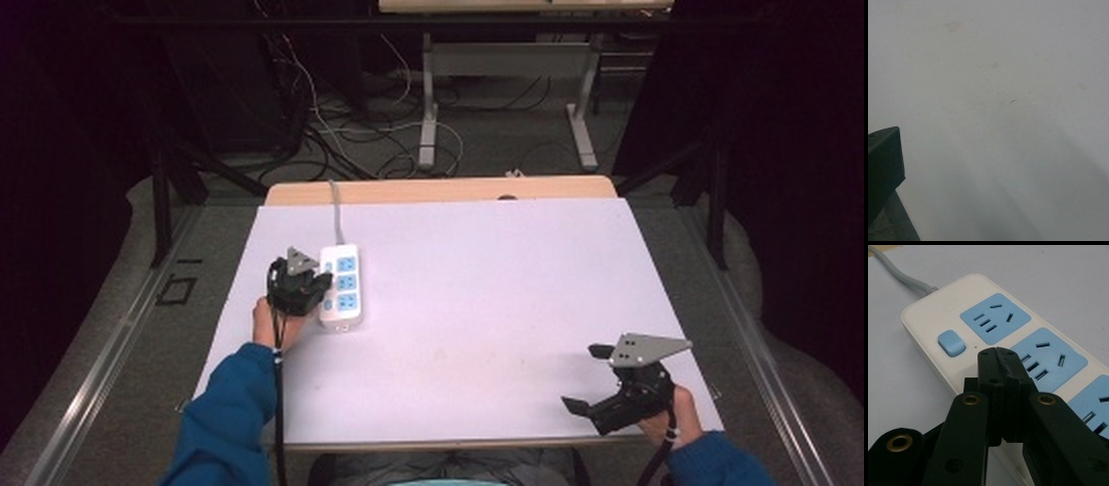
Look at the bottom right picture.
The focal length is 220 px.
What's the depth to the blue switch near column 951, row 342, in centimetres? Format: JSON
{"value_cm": 12.7}

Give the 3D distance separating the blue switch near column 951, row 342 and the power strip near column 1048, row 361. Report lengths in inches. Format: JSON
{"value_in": 2.2}

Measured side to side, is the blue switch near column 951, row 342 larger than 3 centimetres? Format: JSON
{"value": false}

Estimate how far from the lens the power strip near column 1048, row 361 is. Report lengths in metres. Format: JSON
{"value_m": 0.115}

